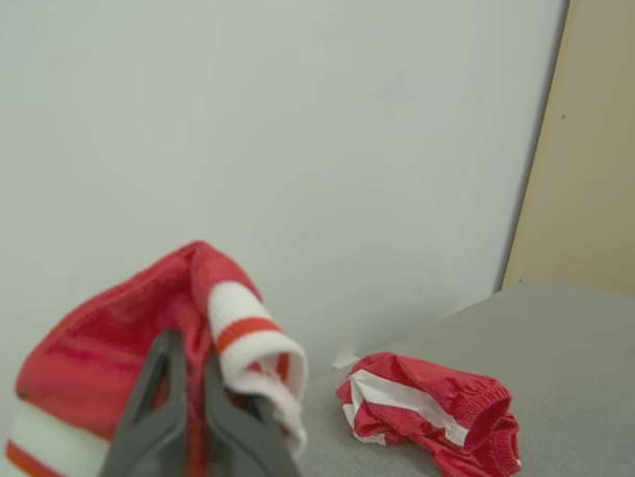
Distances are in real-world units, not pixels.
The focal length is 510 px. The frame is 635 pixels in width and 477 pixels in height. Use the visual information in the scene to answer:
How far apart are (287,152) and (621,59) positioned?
102.8 centimetres

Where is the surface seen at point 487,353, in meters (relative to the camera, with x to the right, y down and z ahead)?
(0.256, 0.180, 0.860)

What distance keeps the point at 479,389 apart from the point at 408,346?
298 mm

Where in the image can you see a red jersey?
(105, 355)

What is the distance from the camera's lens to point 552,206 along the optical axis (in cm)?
164.5

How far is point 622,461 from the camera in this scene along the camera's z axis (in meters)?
0.632

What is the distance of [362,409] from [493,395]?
137 mm

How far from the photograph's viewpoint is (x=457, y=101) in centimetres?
134.1

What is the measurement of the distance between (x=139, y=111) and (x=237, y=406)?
2.191 ft

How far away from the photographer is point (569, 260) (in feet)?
5.366

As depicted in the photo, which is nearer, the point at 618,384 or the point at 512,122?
the point at 618,384

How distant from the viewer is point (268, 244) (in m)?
0.942

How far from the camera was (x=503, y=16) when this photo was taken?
141.5 centimetres

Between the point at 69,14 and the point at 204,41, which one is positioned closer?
the point at 69,14

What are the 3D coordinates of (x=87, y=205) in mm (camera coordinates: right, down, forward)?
(-301, -48, 642)

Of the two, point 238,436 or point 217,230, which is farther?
point 217,230

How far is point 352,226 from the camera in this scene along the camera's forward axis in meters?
1.131

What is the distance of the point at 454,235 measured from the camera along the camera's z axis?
1.520 metres
